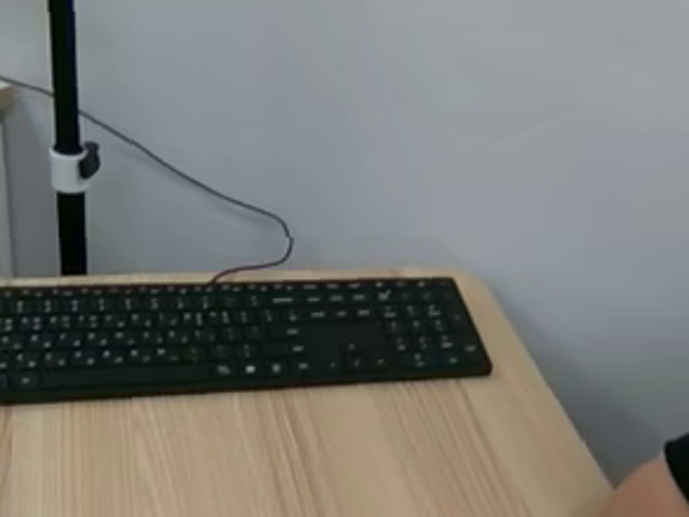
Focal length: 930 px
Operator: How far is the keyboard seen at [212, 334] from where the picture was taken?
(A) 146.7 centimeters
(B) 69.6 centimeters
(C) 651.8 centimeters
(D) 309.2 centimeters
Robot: B
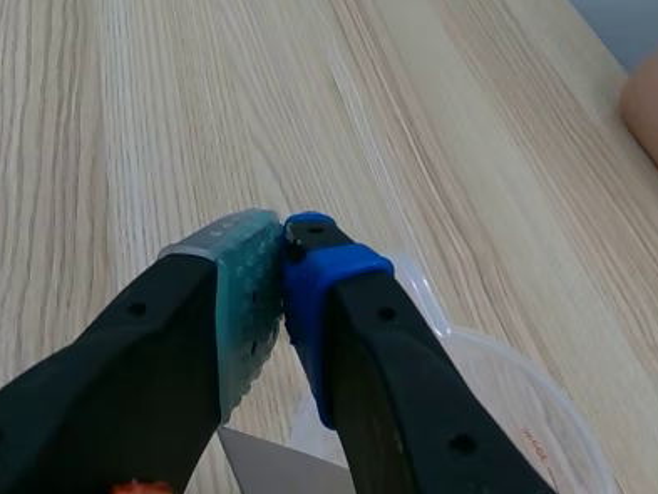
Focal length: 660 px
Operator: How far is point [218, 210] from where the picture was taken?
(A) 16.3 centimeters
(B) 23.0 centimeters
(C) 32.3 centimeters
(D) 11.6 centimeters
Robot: C
